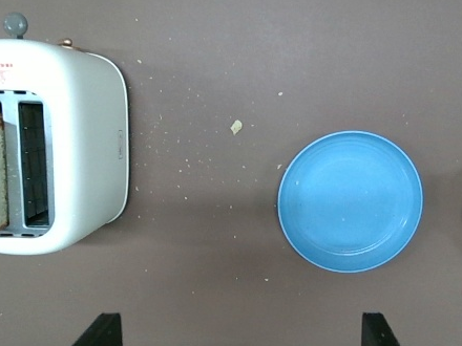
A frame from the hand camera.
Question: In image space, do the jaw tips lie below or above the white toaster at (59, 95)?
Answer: Below

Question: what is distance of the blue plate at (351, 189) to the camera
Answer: Approx. 0.569 metres

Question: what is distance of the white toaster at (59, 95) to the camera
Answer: Approx. 0.400 metres

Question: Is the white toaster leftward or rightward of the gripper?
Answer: Left

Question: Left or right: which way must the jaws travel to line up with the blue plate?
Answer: Right

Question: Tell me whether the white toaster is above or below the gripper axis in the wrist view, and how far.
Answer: 0.112 metres up

